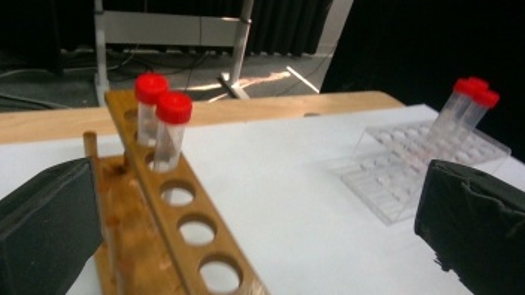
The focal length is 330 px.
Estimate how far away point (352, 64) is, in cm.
151.0
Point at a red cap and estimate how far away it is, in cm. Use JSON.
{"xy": [175, 102], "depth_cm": 19.1}
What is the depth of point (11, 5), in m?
1.410
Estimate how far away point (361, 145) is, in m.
0.454
